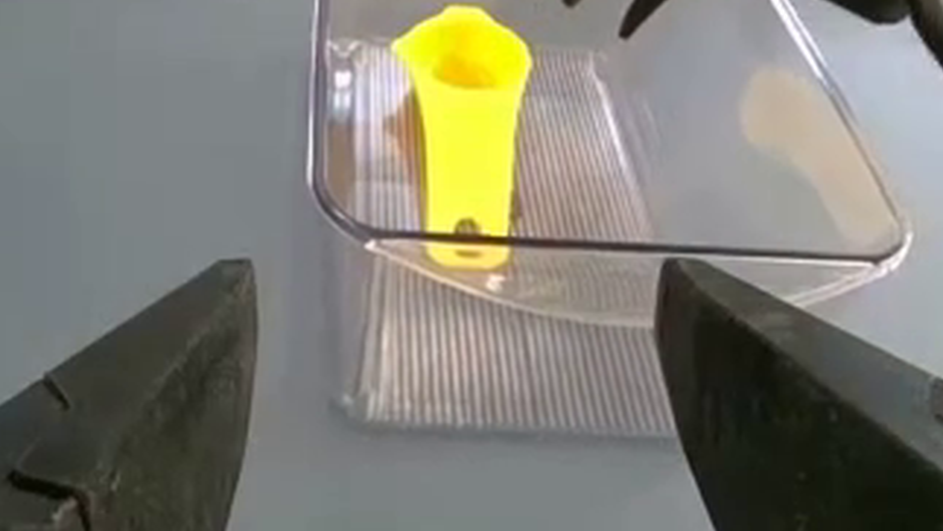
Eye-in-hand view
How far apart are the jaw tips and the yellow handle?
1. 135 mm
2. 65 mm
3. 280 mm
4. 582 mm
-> 3
